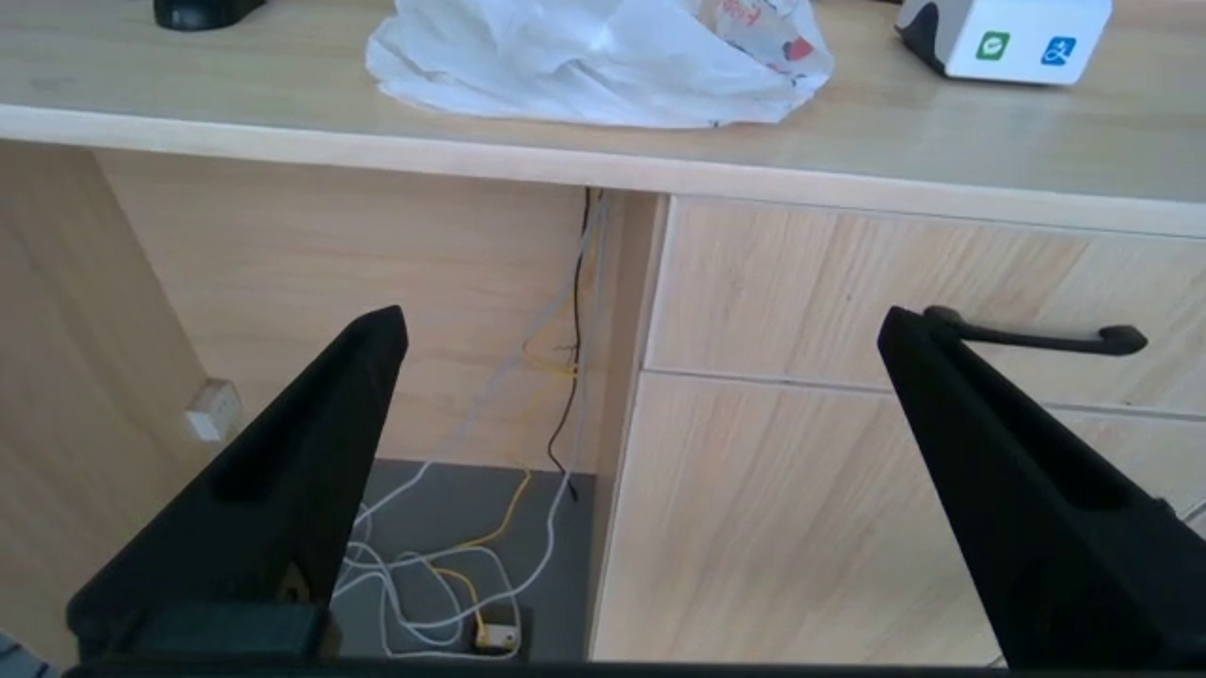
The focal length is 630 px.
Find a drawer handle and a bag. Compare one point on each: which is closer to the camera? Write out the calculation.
Drawer handle: at (1120, 339), depth: about 37.9 cm
Bag: at (600, 63), depth: about 30.0 cm
Depths: 30.0 < 37.9
Closer: bag
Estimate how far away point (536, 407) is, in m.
1.180
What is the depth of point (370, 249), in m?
0.971
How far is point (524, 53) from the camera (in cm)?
29.3
